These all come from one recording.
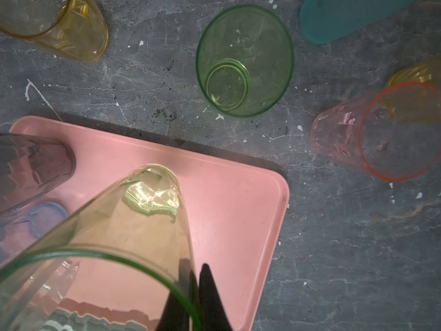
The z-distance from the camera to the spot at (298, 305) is 32.1 cm.
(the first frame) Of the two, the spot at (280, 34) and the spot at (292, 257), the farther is the spot at (292, 257).
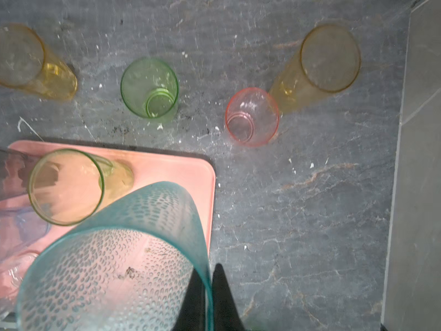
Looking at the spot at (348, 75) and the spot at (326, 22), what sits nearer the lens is the spot at (348, 75).
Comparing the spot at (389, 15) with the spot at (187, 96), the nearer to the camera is the spot at (187, 96).
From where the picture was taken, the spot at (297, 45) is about 39.5 cm away.
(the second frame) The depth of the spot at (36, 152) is 32.0 cm.
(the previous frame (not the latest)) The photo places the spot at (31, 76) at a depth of 20.7 cm.
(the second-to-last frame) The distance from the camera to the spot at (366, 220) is 31.2 cm.
